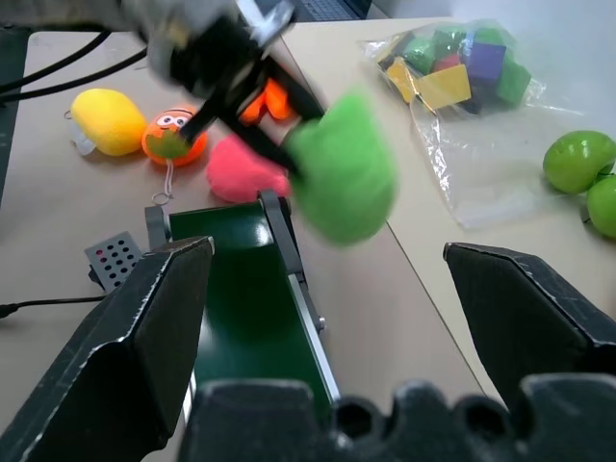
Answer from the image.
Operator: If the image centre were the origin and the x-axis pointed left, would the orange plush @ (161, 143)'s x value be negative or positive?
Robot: positive
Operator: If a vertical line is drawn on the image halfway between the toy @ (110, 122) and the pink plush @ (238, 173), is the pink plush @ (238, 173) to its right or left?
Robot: right
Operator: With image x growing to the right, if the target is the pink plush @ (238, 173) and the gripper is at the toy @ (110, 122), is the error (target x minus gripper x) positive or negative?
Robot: positive
